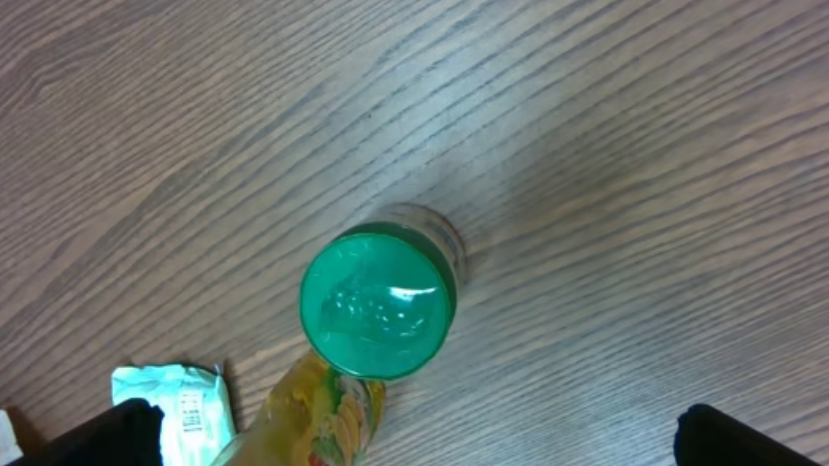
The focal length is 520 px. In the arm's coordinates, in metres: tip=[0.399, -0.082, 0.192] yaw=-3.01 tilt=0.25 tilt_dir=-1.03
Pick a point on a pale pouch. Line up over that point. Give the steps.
Pale pouch: pixel (179, 387)
Where the gripper would land: (468, 231)
Gap right in the picture ≈ -0.173 m
Gap up in the picture ≈ -0.099 m
Picture right, in the arm's axes = (cos(yaw), sin(yaw)) = (cos(-3.01), sin(-3.01)) = (-0.991, -0.131)
Picture up, in the arm's axes = (-sin(yaw), cos(yaw)) = (0.131, -0.991)
Move = gap right × picture right + gap up × picture up = -0.173 × (-0.991, -0.131) + (-0.099) × (0.131, -0.991) = (0.158, 0.121) m
Goal = tip + move = (0.399, -0.082) + (0.158, 0.121) = (0.557, 0.039) m
Distance to move = √(0.158² + 0.121²) = 0.199 m
Lined up before moving (within 0.02 m)? 0.199 ≥ 0.02, so no
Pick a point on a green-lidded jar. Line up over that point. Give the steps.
Green-lidded jar: pixel (384, 276)
Where the gripper would land: (468, 231)
Gap right in the picture ≈ -0.031 m
Gap up in the picture ≈ -0.004 m
Picture right, in the arm's axes = (cos(yaw), sin(yaw)) = (cos(-3.01), sin(-3.01)) = (-0.991, -0.131)
Picture up, in the arm's axes = (-sin(yaw), cos(yaw)) = (0.131, -0.991)
Move = gap right × picture right + gap up × picture up = -0.031 × (-0.991, -0.131) + (-0.004) × (0.131, -0.991) = (0.030, 0.008) m
Goal = tip + move = (0.399, -0.082) + (0.030, 0.008) = (0.429, -0.074) m
Distance to move = √(0.030² + 0.008²) = 0.031 m
Lined up before moving (within 0.02 m)? 0.031 ≥ 0.02, so no
